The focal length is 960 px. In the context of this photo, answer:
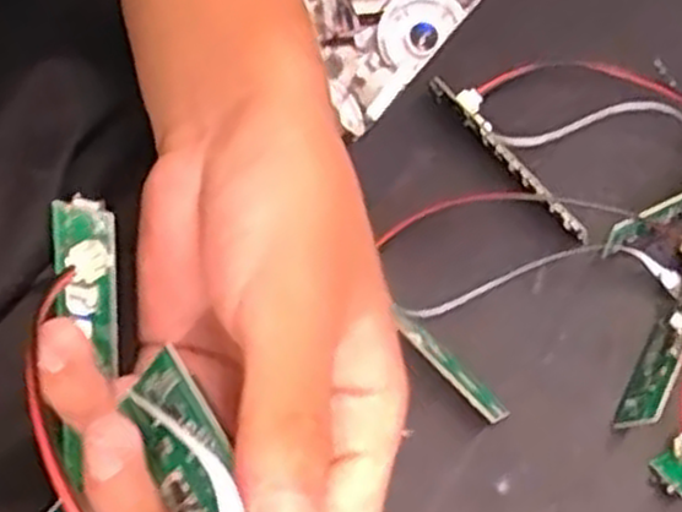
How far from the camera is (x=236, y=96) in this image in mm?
261

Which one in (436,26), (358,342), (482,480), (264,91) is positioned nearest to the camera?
(358,342)

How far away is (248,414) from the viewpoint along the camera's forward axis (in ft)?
0.669

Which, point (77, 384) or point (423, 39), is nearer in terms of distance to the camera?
point (77, 384)

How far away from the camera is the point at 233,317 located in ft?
0.718

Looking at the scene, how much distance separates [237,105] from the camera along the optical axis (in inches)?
10.18

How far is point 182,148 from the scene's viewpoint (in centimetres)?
26.8

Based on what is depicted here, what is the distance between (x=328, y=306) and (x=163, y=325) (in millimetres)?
62

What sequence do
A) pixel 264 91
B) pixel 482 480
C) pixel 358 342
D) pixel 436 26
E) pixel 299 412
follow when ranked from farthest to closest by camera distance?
pixel 436 26 > pixel 482 480 > pixel 264 91 > pixel 358 342 > pixel 299 412

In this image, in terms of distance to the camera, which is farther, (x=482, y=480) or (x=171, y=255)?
(x=482, y=480)

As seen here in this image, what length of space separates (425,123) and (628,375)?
0.398 ft

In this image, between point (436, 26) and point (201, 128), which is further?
point (436, 26)

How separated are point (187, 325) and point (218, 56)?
7.9 centimetres

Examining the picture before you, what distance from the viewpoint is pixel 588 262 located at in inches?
13.66

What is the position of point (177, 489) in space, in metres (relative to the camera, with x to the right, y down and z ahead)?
(-0.036, 0.052, 0.216)

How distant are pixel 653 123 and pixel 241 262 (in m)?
0.210

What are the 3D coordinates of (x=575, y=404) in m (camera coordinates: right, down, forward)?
(0.078, 0.050, 0.322)

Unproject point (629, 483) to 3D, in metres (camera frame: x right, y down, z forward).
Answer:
(0.092, 0.072, 0.309)

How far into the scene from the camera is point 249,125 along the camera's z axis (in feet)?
0.812

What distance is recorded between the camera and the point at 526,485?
30.9 centimetres

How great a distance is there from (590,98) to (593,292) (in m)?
0.080

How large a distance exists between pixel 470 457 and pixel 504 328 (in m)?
0.049

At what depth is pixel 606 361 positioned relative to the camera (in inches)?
12.90
